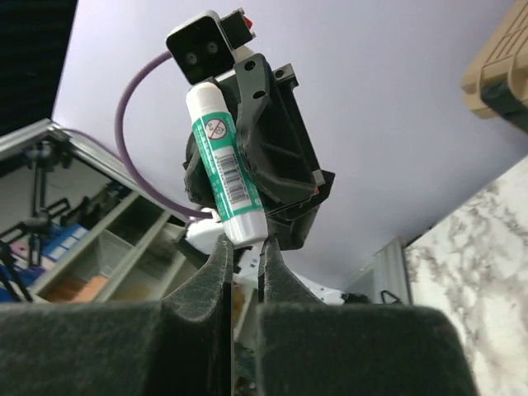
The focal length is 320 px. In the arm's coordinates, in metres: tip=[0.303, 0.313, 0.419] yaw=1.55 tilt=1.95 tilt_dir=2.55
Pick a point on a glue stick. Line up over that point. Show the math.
Glue stick: at (241, 210)
Where the gripper would land: (253, 242)
Gap right in the image ~ 0.011 m, after correcting for the viewing angle (in raw pixels, the point is left of the landing spot)
Gap up in the image ~ -0.011 m, after correcting for the viewing angle (in raw pixels, the point is above the landing spot)
Image right, in the arm's axes = (cos(yaw), sin(yaw)) = (cos(1.55), sin(1.55)) = (0.021, 1.000)
Image up, in the arm's axes = (-sin(yaw), cos(yaw)) = (-1.000, 0.021)
Move = gap right * image right + gap up * image up = 0.011 * (0.021, 1.000) + (-0.011) * (-1.000, 0.021) = (0.011, 0.011) m
New position = tip + move = (0.303, 0.313) + (0.011, 0.011) = (0.314, 0.324) m
Distance to move = sqrt(0.011**2 + 0.011**2) = 0.016 m
Lined up to begin with (within 0.02 m)? 0.016 < 0.02, so yes
